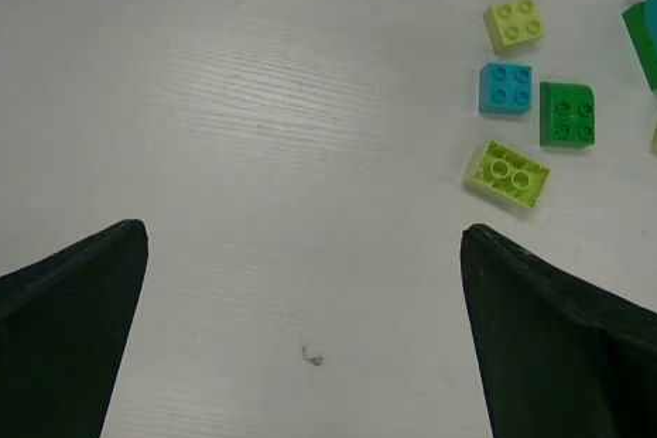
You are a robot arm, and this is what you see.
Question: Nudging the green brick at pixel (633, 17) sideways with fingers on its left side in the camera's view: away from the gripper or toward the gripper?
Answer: away from the gripper

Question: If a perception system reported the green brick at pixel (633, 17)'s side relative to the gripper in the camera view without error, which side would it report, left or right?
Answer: right

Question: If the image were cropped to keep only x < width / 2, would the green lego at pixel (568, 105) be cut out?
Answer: yes

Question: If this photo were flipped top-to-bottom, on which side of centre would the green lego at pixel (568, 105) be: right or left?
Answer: right

